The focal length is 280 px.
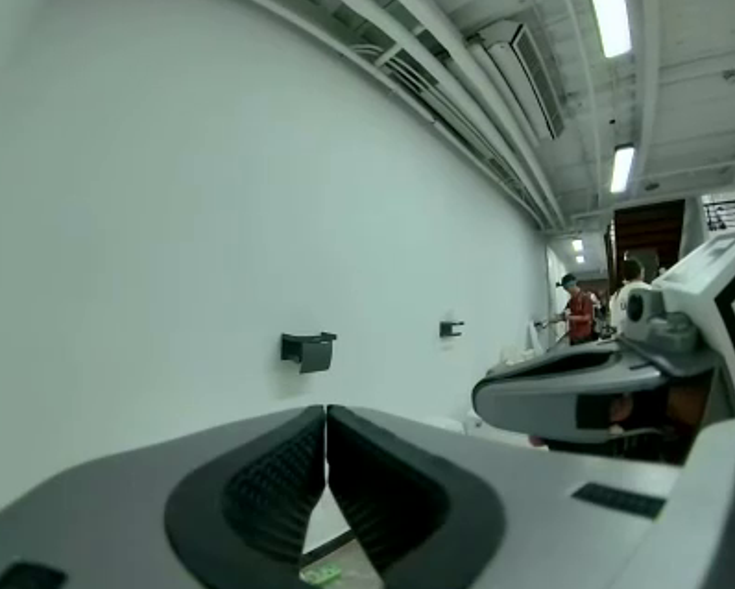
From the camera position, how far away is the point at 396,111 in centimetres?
152.1

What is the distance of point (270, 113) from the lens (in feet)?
2.955

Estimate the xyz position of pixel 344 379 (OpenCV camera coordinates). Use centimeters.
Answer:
(-9.2, 35.9, 115.5)

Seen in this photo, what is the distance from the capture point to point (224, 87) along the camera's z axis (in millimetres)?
758

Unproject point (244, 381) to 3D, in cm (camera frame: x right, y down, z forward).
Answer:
(-39.3, 29.1, 84.0)

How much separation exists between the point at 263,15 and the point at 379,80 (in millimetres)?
719

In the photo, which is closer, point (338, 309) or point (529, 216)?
point (338, 309)

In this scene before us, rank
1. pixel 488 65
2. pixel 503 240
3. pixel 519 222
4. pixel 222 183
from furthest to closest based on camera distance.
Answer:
pixel 519 222, pixel 503 240, pixel 488 65, pixel 222 183

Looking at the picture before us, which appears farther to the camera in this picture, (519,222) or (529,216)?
(529,216)

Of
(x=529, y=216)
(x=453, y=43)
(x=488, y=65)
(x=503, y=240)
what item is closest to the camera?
(x=453, y=43)

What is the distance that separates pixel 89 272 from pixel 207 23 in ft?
3.381

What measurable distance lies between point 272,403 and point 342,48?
1.645 meters

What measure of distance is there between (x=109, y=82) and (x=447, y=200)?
6.421 feet

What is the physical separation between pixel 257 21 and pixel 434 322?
6.025ft

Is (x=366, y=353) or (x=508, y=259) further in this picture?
(x=508, y=259)

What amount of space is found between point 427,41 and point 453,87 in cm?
32.4

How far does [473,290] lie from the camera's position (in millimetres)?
2155

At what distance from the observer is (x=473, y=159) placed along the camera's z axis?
2.183 meters

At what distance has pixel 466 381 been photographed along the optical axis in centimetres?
204.8

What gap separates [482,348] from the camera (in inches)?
90.31

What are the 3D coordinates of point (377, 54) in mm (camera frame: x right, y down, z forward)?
(101, -1333, 1248)

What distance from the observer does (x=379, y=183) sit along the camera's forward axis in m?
1.357

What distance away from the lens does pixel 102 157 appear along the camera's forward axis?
505 mm
